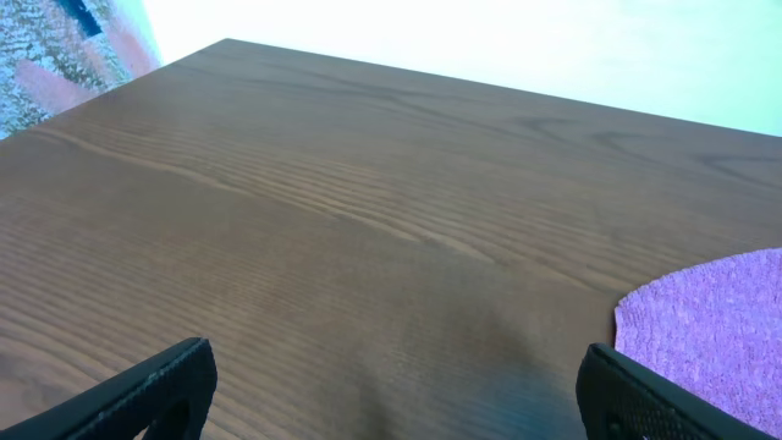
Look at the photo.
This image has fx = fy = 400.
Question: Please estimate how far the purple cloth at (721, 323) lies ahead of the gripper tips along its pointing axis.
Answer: 14.7 centimetres.

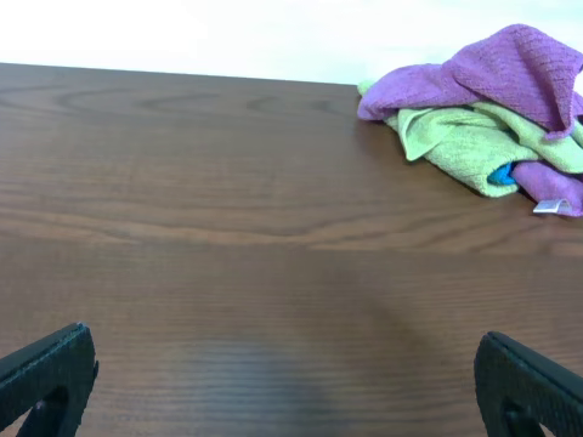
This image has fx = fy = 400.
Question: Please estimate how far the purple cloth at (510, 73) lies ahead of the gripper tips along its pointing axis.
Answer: 33.8 centimetres.

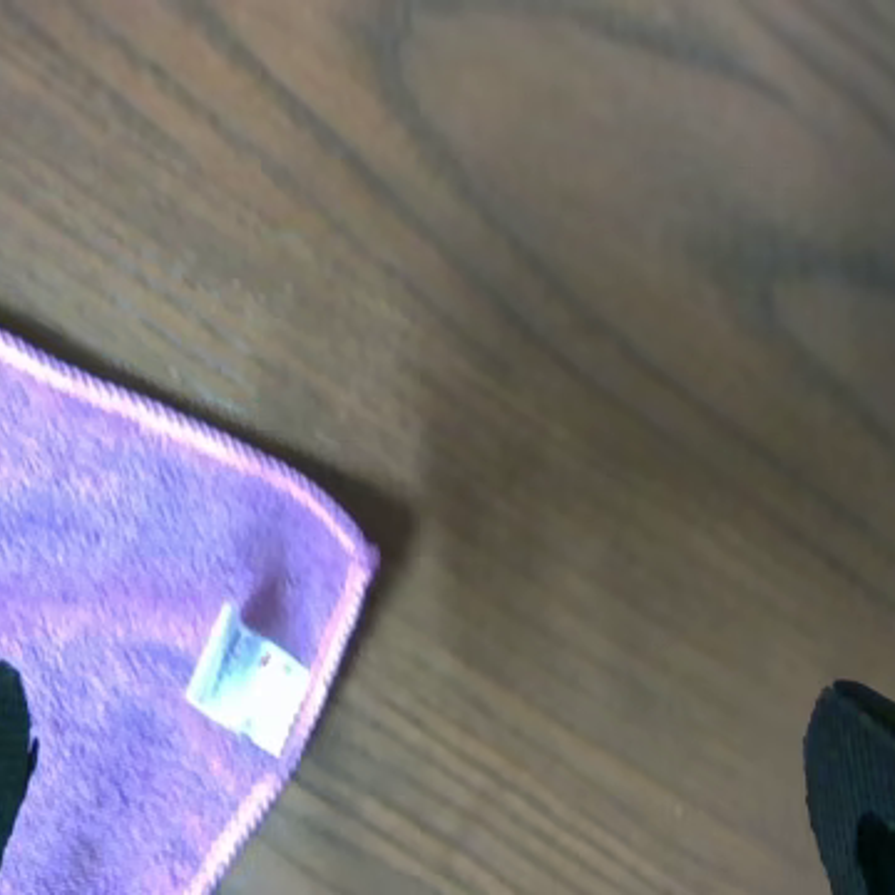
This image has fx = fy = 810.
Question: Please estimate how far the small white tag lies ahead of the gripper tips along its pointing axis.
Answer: 7.4 centimetres.

